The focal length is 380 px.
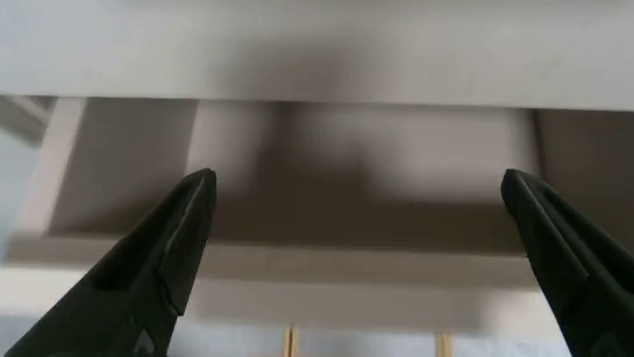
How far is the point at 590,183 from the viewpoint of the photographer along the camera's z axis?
0.864 ft

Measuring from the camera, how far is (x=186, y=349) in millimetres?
643

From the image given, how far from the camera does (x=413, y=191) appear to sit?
337 millimetres

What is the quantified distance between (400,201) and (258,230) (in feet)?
0.421

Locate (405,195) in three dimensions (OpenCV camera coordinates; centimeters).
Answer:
(7.9, 1.5, 33.7)

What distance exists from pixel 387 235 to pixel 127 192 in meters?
0.205

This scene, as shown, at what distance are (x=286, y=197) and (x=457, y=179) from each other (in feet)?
0.506

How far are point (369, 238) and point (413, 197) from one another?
0.179ft

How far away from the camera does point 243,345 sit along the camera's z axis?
0.637m

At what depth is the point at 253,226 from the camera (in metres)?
0.342

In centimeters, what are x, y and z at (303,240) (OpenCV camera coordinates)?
(-1.2, 5.4, 33.5)

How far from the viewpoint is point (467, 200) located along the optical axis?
0.331m

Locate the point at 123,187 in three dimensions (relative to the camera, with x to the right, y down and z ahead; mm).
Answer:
(-130, 6, 264)

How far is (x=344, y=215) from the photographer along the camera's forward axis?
33.7 centimetres

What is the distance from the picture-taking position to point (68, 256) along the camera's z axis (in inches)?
7.81

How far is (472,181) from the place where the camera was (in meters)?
0.335
